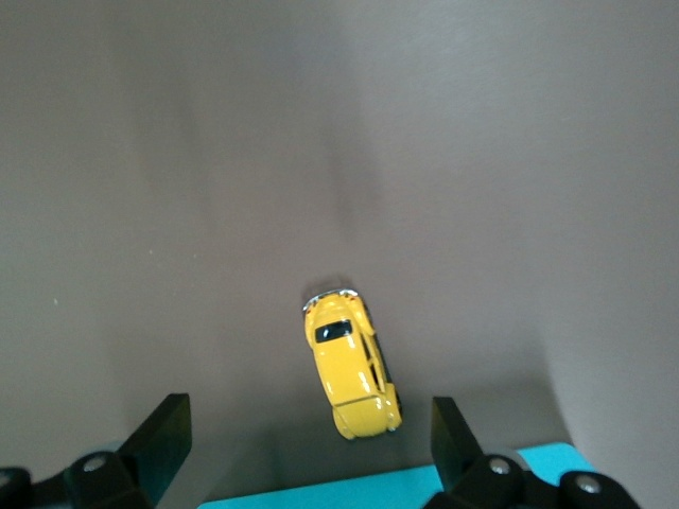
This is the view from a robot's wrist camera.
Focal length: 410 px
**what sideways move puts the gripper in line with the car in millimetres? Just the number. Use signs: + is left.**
-17

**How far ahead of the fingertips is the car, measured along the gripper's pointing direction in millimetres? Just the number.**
107

